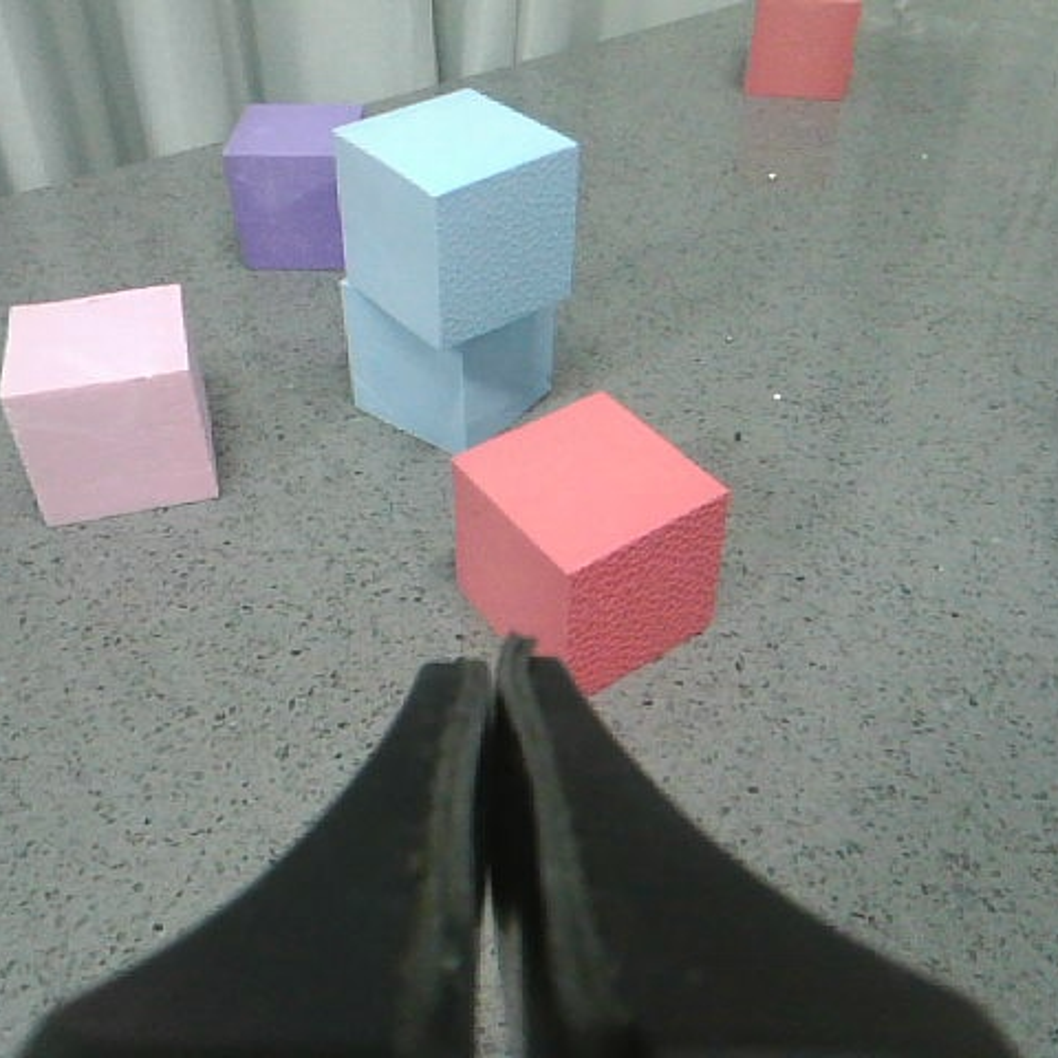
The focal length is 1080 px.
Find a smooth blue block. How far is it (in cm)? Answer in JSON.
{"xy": [459, 188], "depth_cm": 33.7}
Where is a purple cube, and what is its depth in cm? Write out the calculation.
Pixel: (278, 155)
Opposite edges: (293, 104), (293, 267)
Apparent span = 267 - 104 = 163 px
True span ≈ 8.0 cm
Distance = focal length × true span / apparent span = 1080 × 8.0 / 163 = 53.0 cm
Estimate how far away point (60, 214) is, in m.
0.59
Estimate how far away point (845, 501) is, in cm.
40.0
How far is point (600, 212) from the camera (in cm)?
57.7
